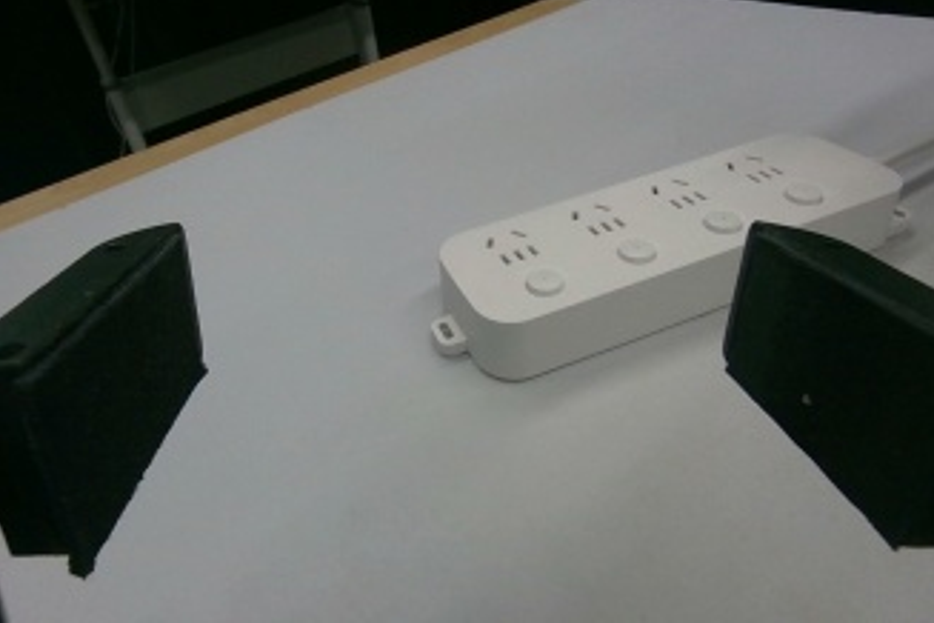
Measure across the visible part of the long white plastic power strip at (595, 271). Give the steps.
Actual size ≈ 21.9 cm
Opposite edges: (431, 326), (895, 172)
Size in pixels = √((895 − 431)² + (326 − 172)²) = 489 px
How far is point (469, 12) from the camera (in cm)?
184.1
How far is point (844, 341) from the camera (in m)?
0.08
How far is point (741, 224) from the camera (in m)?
0.26
